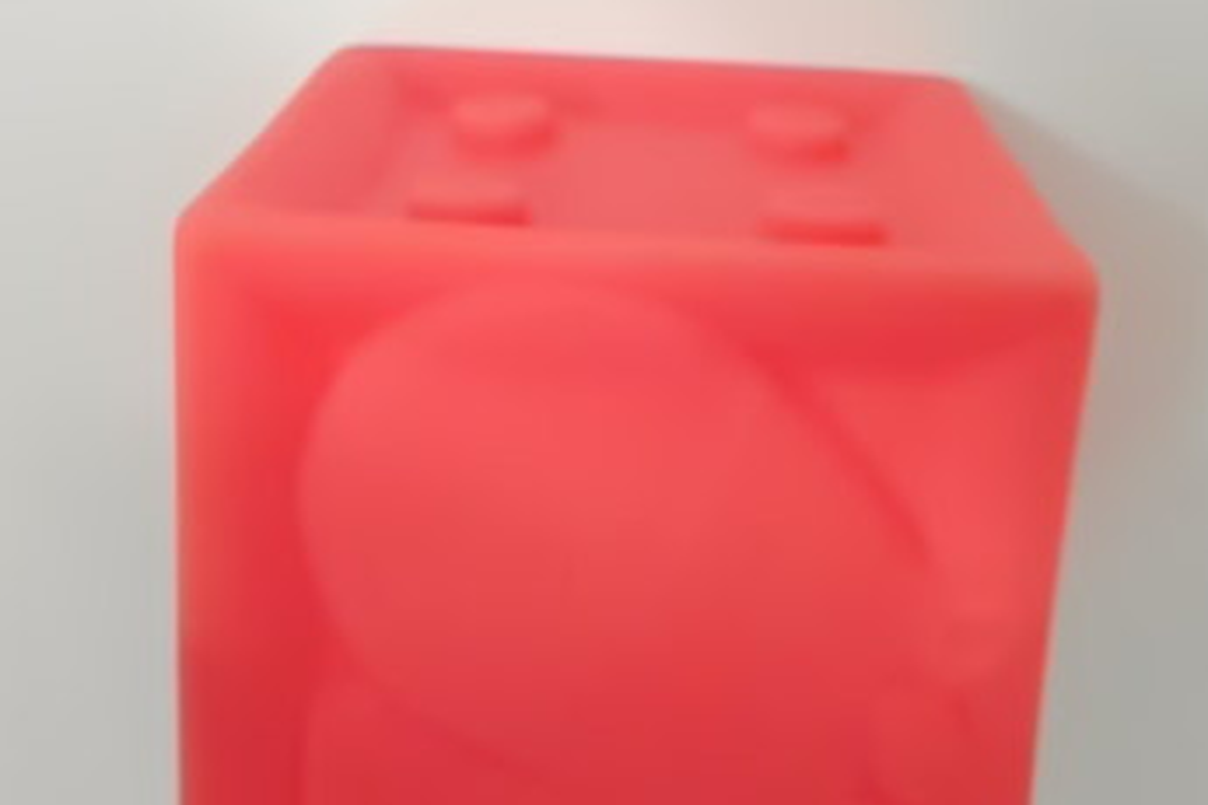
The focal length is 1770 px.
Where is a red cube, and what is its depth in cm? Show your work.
Position in the image: (632, 397)
Endpoints: (184, 513), (1054, 556)
Size in pixels = sqrt((1054 - 184)^2 + (556 - 513)^2) = 871 px
True size ≈ 5.3 cm
Depth = focal length * true size / size in pixels = 1770 * 5.3 / 871 = 10.8 cm
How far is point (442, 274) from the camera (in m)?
0.102
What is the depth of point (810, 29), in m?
0.153
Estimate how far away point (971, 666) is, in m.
0.111
